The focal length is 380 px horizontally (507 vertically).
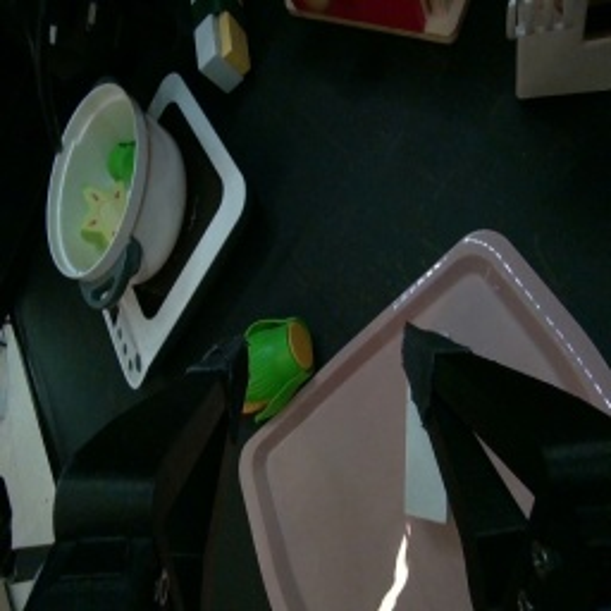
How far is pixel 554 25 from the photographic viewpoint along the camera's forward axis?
0.497 feet

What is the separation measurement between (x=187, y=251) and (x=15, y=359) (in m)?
0.389

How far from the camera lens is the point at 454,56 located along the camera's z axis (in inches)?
9.22

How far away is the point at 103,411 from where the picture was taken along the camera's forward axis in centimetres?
38.4

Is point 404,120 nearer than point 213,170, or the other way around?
point 404,120

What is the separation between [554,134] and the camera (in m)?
0.196

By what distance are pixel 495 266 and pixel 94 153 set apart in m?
0.321

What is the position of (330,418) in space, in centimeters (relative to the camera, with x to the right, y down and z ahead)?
(1.7, 5.4, 24.3)

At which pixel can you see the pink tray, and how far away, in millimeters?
(521, 349), 190 millimeters

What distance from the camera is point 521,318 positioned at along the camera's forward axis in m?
0.191

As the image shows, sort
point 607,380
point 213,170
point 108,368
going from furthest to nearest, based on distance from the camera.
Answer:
point 108,368
point 213,170
point 607,380

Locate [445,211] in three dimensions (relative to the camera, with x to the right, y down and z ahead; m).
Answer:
(0.083, -0.043, 0.223)

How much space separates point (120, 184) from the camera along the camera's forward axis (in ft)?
1.042

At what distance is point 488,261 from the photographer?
0.663ft

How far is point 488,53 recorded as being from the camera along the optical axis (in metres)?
0.223

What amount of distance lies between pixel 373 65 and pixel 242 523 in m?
0.264

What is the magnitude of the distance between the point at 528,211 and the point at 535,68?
0.176 ft

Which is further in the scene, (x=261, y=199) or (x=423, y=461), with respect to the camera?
(x=261, y=199)
